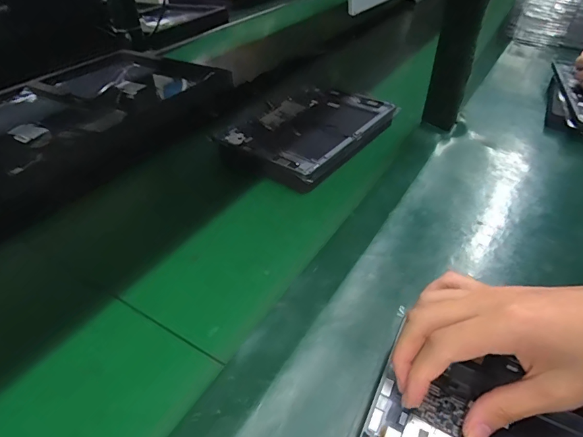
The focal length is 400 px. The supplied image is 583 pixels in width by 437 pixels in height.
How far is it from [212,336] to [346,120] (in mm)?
402

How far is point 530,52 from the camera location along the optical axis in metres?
0.808

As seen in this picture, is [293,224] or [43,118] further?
[43,118]

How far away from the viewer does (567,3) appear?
729 mm

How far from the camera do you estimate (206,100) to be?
66.3 centimetres

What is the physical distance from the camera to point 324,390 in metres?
0.298

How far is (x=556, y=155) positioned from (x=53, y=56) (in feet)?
3.100

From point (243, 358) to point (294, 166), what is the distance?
0.267 metres

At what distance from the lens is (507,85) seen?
73.1 cm

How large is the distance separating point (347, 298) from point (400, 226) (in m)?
0.125

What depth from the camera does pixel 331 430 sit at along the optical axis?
279mm

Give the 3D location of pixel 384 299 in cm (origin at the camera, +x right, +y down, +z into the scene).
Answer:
(8.8, 7.6, 37.7)

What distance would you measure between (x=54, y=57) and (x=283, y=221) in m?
0.701

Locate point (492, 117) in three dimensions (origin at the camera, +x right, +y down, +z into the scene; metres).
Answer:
(0.314, -0.159, 0.624)

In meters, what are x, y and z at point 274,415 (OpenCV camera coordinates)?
(-0.012, 0.140, 0.283)

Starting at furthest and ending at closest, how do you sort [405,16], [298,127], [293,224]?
[405,16]
[298,127]
[293,224]

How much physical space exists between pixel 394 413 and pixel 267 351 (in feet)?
0.346

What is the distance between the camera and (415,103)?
682 millimetres

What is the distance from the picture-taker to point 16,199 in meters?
0.509

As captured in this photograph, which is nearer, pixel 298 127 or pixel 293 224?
pixel 293 224

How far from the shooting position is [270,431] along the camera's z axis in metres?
0.275

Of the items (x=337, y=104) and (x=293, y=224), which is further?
(x=337, y=104)

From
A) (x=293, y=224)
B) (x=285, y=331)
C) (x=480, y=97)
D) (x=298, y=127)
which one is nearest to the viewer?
(x=285, y=331)
